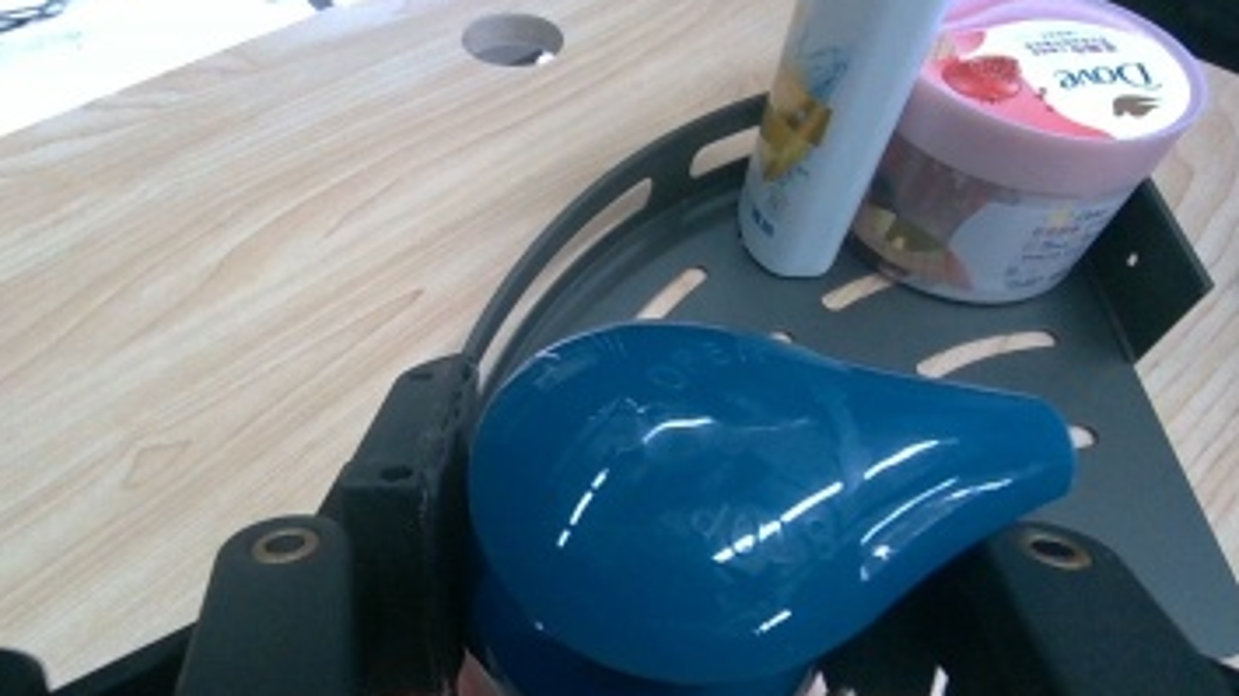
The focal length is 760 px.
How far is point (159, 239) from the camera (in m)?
0.284
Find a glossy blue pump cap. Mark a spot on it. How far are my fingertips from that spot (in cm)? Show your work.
Where the fingertips would meet: at (617, 446), depth ~ 11.4 cm
Glossy blue pump cap: at (757, 501), depth ~ 6.8 cm
Ahead = object depth - fingertip depth = 6.8 - 11.4 = -4.6 cm
Right of the fingertips ~ 0.9 cm
Down from the fingertips ~ 0.2 cm
Total distance = sqrt(ahead**2 + right**2 + down**2) = sqrt((-4.6)**2 + 0.9**2 + 0.2**2) = 4.7 cm
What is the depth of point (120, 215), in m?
0.291
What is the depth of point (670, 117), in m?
0.339
